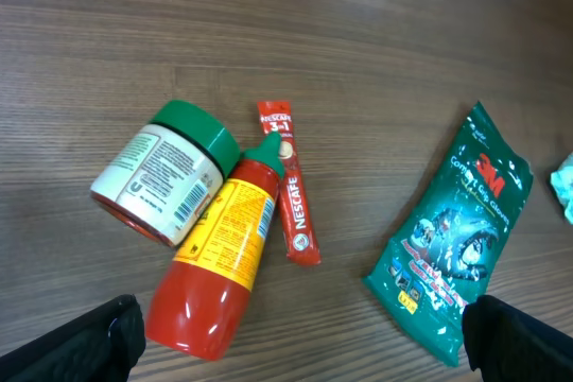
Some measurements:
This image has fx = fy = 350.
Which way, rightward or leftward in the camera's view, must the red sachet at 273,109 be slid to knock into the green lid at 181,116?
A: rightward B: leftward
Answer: B
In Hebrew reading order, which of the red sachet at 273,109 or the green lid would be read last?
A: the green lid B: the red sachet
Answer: A
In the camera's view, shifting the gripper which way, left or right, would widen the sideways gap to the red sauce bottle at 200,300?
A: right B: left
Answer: A
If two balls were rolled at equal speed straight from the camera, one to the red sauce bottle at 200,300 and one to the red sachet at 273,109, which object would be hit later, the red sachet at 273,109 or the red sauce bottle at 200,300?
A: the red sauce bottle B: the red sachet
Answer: B
